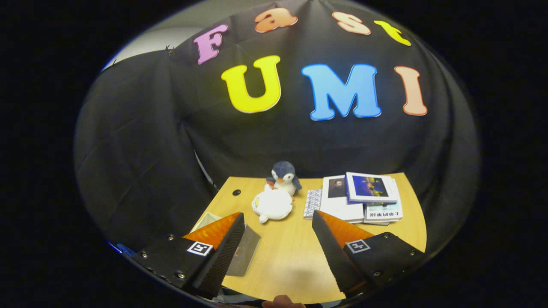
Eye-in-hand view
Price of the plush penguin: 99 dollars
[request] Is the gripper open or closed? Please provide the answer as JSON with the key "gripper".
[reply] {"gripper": "open"}
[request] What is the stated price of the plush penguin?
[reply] 99 dollars
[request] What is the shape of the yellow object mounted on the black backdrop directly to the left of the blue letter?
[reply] The letter U
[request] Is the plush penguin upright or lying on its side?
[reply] The plush penguin is upright.
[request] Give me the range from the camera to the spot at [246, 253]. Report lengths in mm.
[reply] 381
